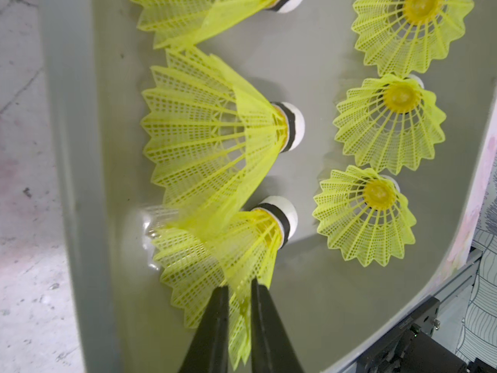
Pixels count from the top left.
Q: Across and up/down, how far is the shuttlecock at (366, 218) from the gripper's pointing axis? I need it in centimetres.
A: 9.9 centimetres right, 4.3 centimetres down.
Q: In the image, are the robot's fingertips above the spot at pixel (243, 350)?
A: Yes.
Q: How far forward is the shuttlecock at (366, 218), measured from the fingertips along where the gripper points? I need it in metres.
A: Roughly 0.096 metres.
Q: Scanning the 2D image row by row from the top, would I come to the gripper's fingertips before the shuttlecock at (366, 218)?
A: No.
